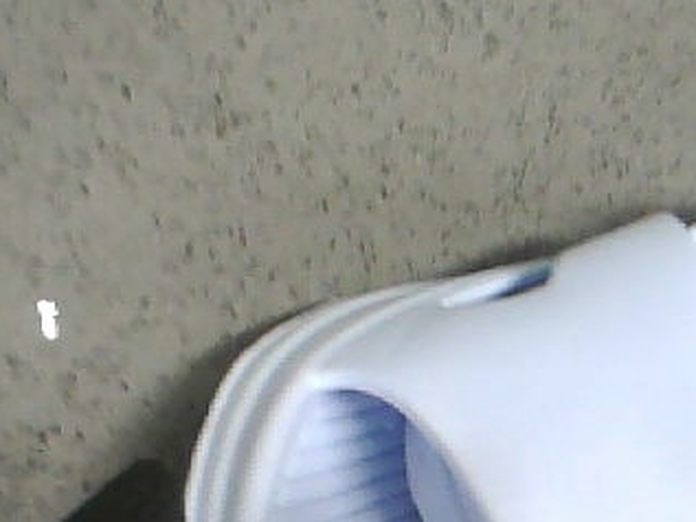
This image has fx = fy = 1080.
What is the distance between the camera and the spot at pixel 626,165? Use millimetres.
Its depth is about 305 millimetres.
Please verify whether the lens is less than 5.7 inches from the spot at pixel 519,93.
No
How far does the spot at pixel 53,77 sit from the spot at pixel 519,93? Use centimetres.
I get 12.5 centimetres.
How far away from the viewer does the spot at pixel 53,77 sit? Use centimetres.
Approximately 22.6 centimetres.
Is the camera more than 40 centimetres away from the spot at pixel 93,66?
No
